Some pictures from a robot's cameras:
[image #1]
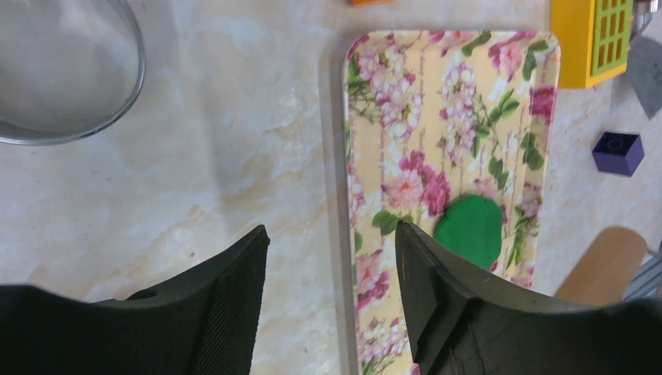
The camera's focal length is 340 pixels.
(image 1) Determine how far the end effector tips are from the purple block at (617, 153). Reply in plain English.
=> Distance from the fingertips to the purple block at (617, 153): 377 mm.
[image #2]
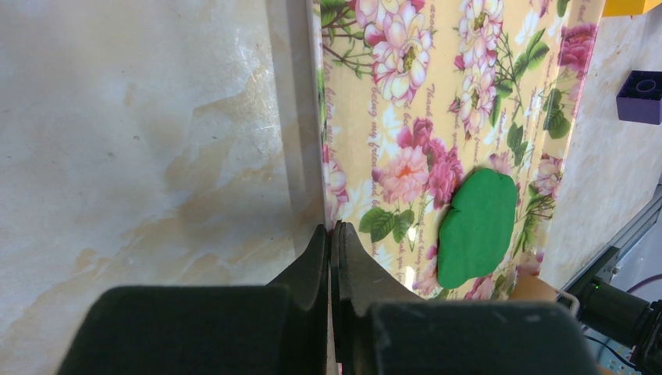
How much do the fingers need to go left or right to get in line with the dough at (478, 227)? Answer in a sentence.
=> The arm's lateral step to align the jaws with the dough at (478, 227) is 91 mm right.
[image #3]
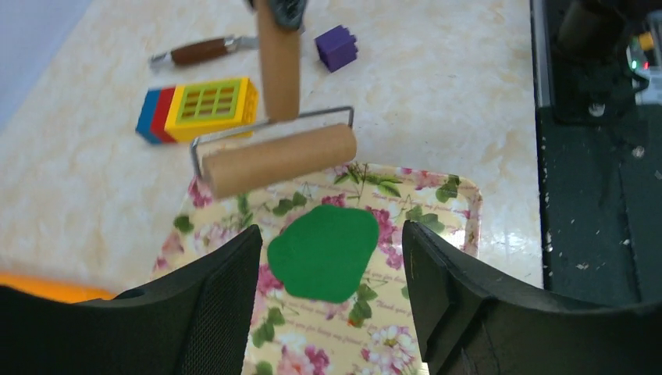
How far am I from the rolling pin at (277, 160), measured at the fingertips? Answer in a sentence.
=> The gap from the gripper tips to the rolling pin at (277, 160) is around 87 mm.
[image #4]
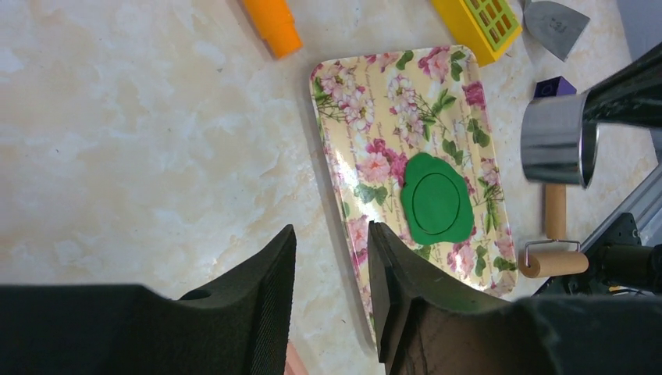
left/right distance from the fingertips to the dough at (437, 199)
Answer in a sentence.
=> The left/right displacement of the dough at (437, 199) relative to the tool tip is 108 mm right.
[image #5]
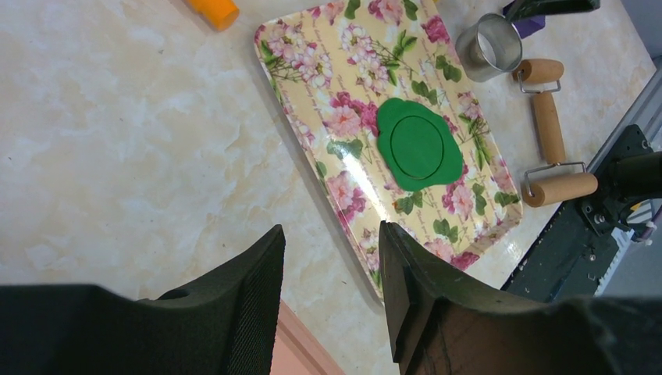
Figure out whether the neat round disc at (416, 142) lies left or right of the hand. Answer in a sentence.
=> Relative to the gripper, the neat round disc at (416, 142) is on the right.
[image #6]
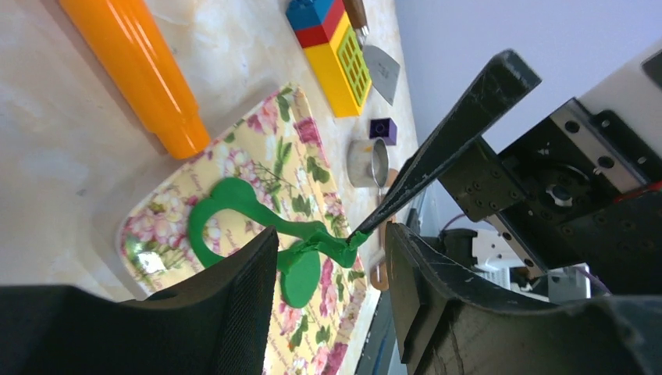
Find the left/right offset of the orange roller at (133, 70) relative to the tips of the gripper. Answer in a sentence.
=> The left-right offset of the orange roller at (133, 70) with respect to the end effector is 99 mm left.
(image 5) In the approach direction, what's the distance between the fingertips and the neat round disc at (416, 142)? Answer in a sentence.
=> The neat round disc at (416, 142) lies ahead of the gripper tips, along the gripper axis, by 178 mm.
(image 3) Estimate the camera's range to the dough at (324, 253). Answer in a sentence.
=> The dough at (324, 253) lies at roughly 316 mm from the camera.
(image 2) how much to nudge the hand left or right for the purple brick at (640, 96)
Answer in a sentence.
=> Lining my fingers up with the purple brick at (640, 96) takes a sideways move of 282 mm right.
